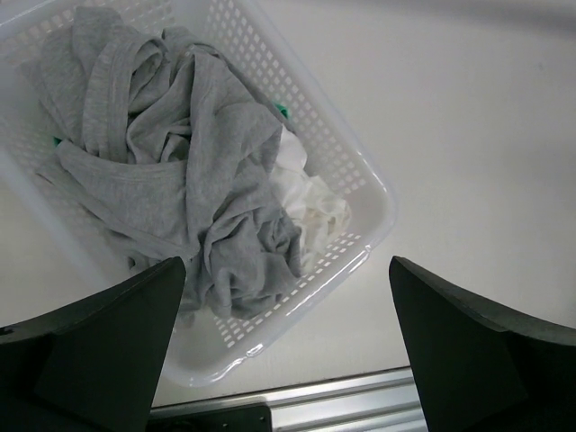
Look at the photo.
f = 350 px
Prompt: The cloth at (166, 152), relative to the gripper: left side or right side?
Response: left

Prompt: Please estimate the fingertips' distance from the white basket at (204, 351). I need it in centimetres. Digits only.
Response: 19.4

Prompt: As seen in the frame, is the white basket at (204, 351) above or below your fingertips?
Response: below

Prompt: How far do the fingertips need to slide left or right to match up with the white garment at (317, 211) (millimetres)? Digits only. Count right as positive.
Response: 29

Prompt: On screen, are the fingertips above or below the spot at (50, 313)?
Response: above

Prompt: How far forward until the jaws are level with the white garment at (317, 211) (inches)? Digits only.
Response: 6.2

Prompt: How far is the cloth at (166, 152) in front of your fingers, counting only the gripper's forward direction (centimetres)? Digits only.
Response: 12.5

